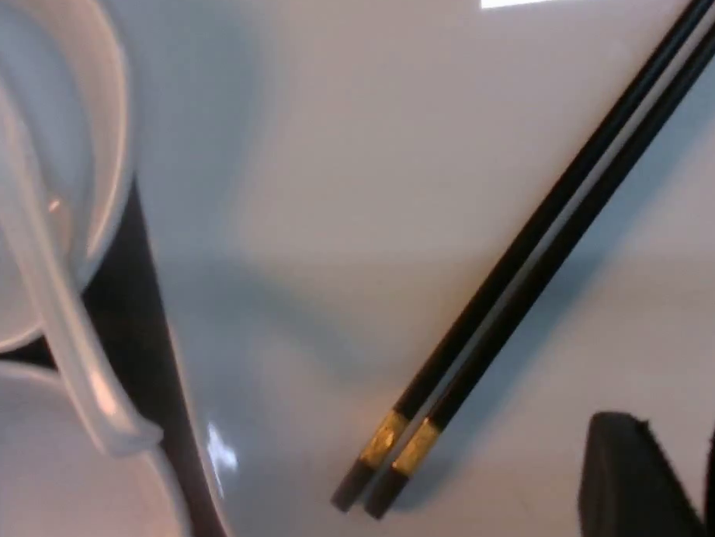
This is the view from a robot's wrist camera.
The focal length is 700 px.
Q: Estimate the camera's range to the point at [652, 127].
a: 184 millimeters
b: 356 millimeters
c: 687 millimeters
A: a: 184 millimeters
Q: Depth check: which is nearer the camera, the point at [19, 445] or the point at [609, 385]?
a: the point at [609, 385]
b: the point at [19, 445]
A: a: the point at [609, 385]
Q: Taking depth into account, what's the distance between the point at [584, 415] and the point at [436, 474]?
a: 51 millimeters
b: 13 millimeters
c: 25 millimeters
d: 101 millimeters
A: a: 51 millimeters
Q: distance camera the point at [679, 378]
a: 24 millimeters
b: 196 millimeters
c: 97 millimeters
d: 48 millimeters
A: b: 196 millimeters
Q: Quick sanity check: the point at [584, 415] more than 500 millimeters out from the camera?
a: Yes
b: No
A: b: No
